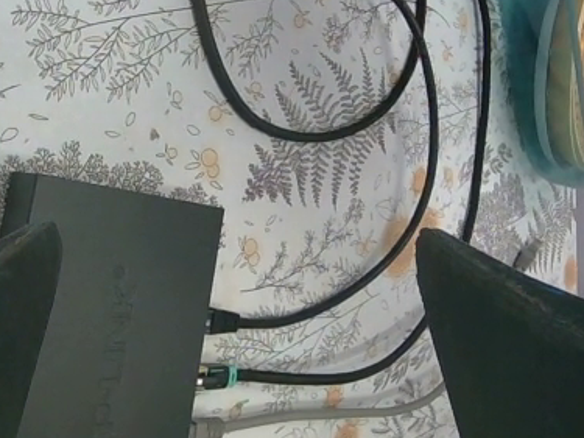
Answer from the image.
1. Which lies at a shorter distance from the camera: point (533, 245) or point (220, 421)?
Point (220, 421).
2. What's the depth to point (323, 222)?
15.7 inches.
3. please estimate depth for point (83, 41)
10.3 inches.
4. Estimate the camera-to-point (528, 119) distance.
23.3 inches.
